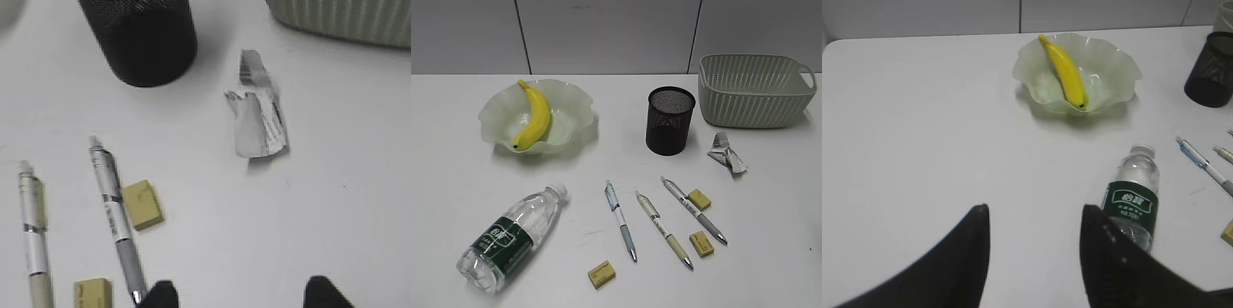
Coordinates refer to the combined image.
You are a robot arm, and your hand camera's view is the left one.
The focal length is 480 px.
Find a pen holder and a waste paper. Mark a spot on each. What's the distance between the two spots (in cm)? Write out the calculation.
Pen holder: at (138, 34), depth ≈ 34.1 cm
Waste paper: at (257, 119), depth ≈ 35.5 cm
Gap across the image ≈ 10.1 cm
Depth gap = 35.5 - 34.1 = 1.4 cm
Straight-line distance = √(gap across the image² + depth gap²) = √(10.1² + 1.4²) = 10.2 cm
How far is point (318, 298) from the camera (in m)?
0.106
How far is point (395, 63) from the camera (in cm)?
37.6
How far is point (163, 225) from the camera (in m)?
0.338
